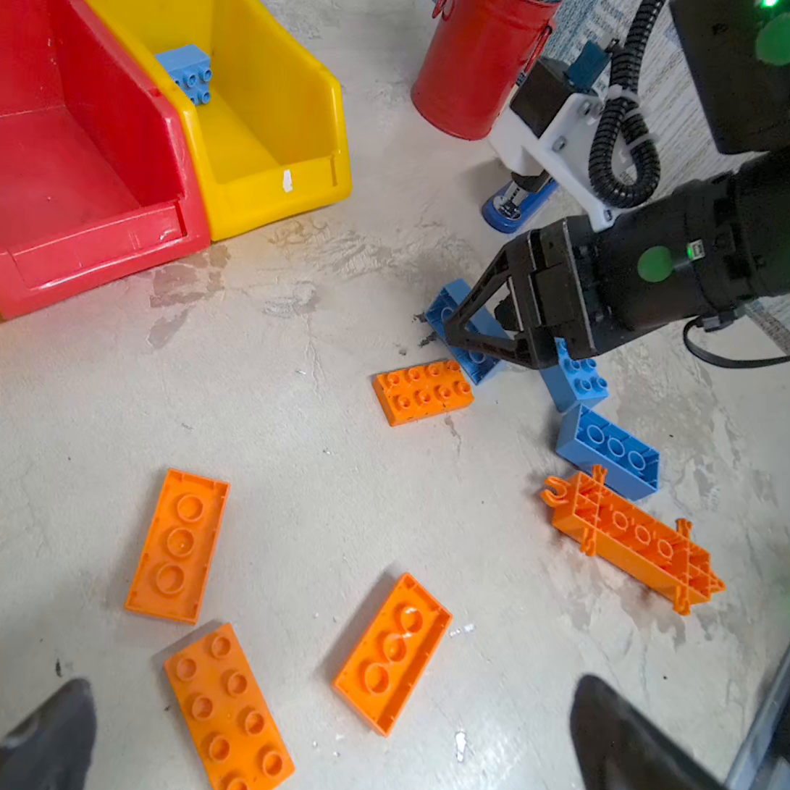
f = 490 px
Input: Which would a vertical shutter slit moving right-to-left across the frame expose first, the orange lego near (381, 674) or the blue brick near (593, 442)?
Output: the blue brick
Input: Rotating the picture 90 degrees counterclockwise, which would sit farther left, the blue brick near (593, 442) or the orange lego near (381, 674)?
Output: the blue brick
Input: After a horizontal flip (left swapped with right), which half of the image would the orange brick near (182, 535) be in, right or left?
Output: right
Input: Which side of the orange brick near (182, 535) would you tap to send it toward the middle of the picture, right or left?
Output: left
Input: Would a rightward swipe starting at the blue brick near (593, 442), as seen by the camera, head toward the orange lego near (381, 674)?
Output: no
